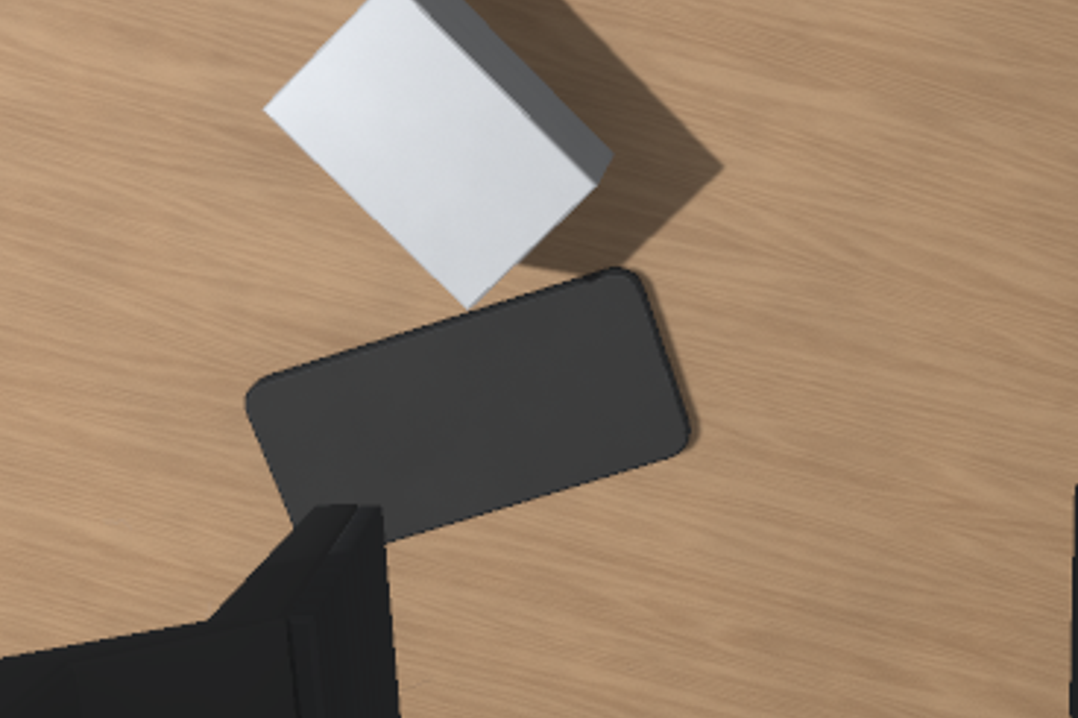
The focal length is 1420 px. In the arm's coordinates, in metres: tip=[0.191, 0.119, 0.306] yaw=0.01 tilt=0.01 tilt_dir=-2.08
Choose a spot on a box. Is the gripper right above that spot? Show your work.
Box: at (440, 133)
Where the gripper would land: (721, 132)
Offset right in the image ≈ -0.082 m
Offset up in the image ≈ 0.012 m
Image right, in the arm's axes = (cos(yaw), sin(yaw)) = (cos(0.01), sin(0.01)) = (1.000, 0.010)
Image up, in the arm's axes = (-sin(yaw), cos(yaw)) = (-0.010, 1.000)
Move = offset right · image right + offset up · image up = -0.082 · (1.000, 0.010) + 0.012 · (-0.010, 1.000) = (-0.082, 0.011) m
New position = tip + move = (0.191, 0.119) + (-0.082, 0.011) = (0.109, 0.130) m
Length of the move = √((-0.082)² + 0.011²) = 0.083 m
Lined up (within 0.02 m)? 0.083 ≥ 0.02, so no
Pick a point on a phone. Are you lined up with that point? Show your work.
Phone: at (476, 408)
Where the gripper would land: (721, 132)
Offset right in the image ≈ -0.090 m
Offset up in the image ≈ -0.092 m
Image right, in the arm's axes = (cos(yaw), sin(yaw)) = (cos(0.01), sin(0.01)) = (1.000, 0.010)
Image up, in the arm's axes = (-sin(yaw), cos(yaw)) = (-0.010, 1.000)
Move = offset right · image right + offset up · image up = -0.090 · (1.000, 0.010) + (-0.092) · (-0.010, 1.000) = (-0.089, -0.093) m
New position = tip + move = (0.191, 0.119) + (-0.089, -0.093) = (0.102, 0.026) m
Length of the move = √((-0.089)² + (-0.093)²) = 0.129 m
Lined up (within 0.02 m)? 0.129 ≥ 0.02, so no
